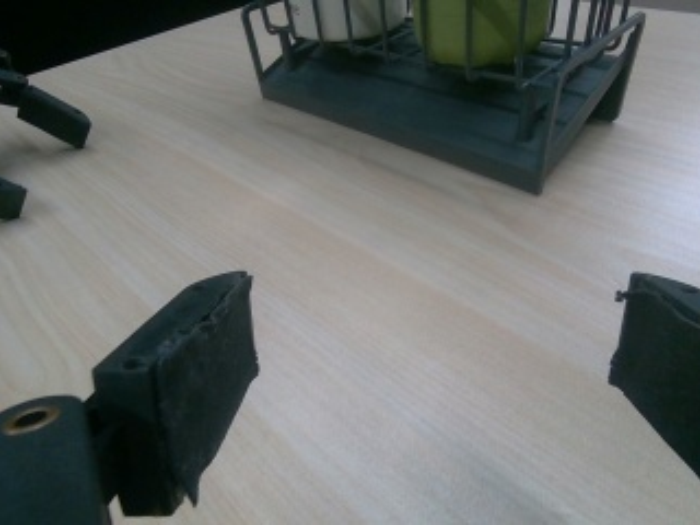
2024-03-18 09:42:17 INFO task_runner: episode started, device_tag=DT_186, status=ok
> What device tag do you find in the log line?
The device tag is DT_186.
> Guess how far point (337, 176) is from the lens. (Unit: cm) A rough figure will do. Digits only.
27
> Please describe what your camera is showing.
My open dark gripper fingers are over a light wood-grain surface, with a dark wire rack holding a white and a green item at the top and another set of dark jaw-like parts at the left.
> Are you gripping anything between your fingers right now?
No, there is nothing between my fingers.
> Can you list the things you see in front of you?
I see a dark wire rack holding a white item and a green item, a light wood-grain surface, my gripper's fingers, and some dark jaw-like parts at the left edge.
